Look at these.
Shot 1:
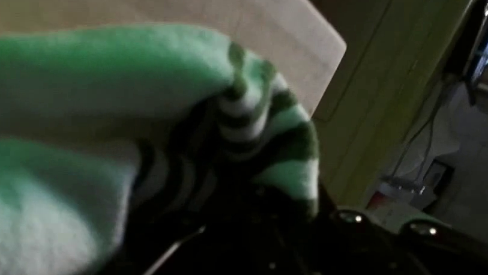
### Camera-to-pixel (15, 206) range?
9 centimeters

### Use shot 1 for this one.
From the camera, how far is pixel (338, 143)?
66 centimeters

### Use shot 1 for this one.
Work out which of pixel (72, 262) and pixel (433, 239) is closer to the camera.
pixel (72, 262)

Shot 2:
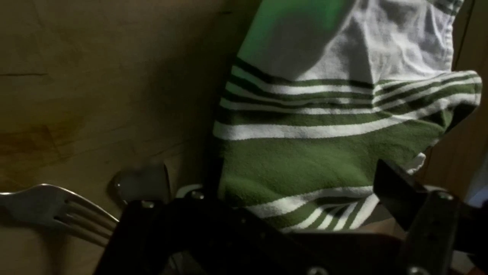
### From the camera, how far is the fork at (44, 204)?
17 centimeters

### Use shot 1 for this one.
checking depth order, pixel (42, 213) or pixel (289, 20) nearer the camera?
pixel (42, 213)

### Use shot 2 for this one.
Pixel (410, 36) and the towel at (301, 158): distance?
19 centimeters

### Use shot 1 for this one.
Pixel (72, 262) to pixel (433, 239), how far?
9 centimeters

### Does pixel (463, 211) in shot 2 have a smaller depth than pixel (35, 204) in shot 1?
no

